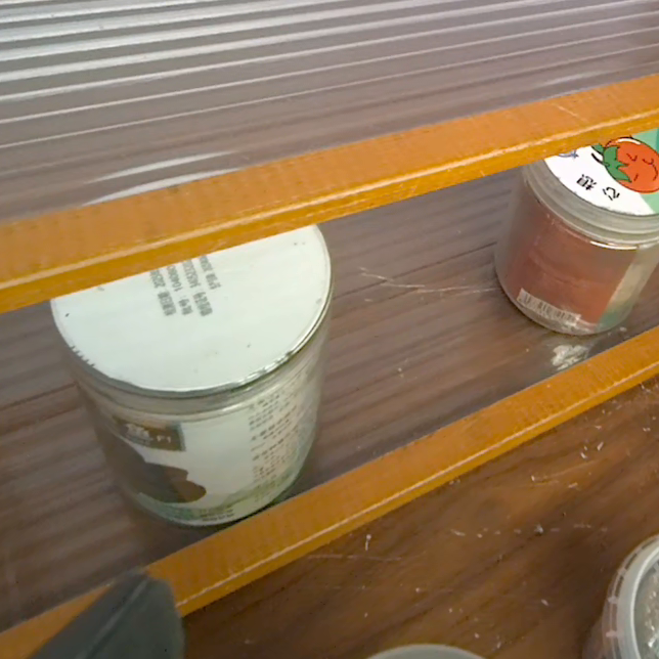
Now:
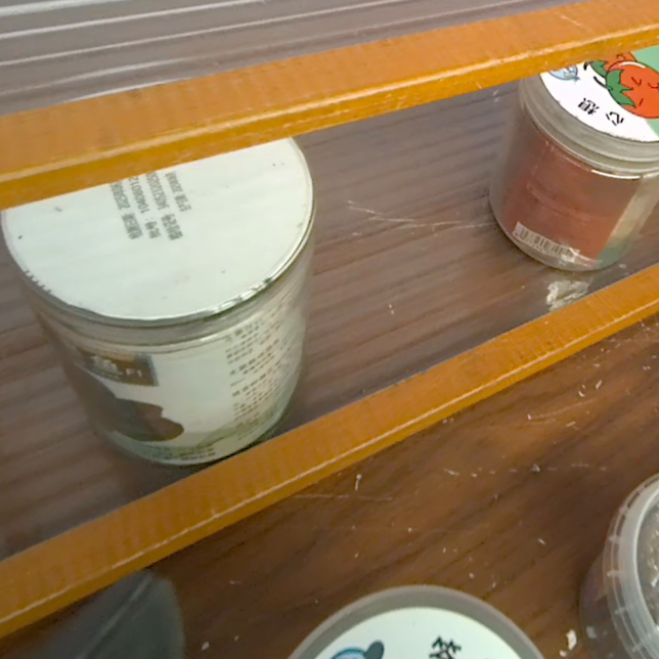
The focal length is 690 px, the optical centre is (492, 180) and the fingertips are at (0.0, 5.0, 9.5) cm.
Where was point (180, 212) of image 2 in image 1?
[210, 290]
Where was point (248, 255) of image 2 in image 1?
[271, 329]
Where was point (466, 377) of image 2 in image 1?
[472, 439]
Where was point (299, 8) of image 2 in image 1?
[321, 104]
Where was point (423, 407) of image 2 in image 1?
[431, 469]
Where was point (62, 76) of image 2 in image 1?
[111, 172]
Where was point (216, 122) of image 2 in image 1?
[248, 214]
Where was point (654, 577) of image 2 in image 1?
[651, 638]
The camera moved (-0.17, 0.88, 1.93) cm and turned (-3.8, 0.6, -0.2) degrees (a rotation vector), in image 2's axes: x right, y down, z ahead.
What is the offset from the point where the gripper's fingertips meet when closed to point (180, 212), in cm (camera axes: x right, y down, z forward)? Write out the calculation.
Match in image 1: (210, 290)
Lens distortion: small, but non-square pixels can throw off triangulation
Depth by eye: about 19.7 cm
Right of the camera = (x - centre x) * depth / focal length = (180 - 492) * 19.7 / 690 = -8.9 cm
Down from the camera = (y - centre y) * depth / focal length = (212 - 180) * 19.7 / 690 = 0.9 cm
Offset = (right, down, depth) - fingertips = (-8.9, 0.9, 19.7) - (0.0, 5.0, 9.5) = (-8.9, -4.1, 10.2) cm
Would the fingertips close on that exact spot? no
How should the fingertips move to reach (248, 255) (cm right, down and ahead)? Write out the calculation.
Match in image 1: (271, 329)
Lens distortion: small, but non-square pixels can throw off triangulation
Depth by eye: about 19.7 cm
Right of the camera = (x - centre x) * depth / focal length = (248 - 492) * 19.7 / 690 = -7.0 cm
Down from the camera = (y - centre y) * depth / focal length = (255 - 180) * 19.7 / 690 = 2.1 cm
Offset = (right, down, depth) - fingertips = (-7.0, 2.1, 19.7) - (0.0, 5.0, 9.5) = (-7.0, -2.9, 10.2) cm
Would the fingertips close on that exact spot? no
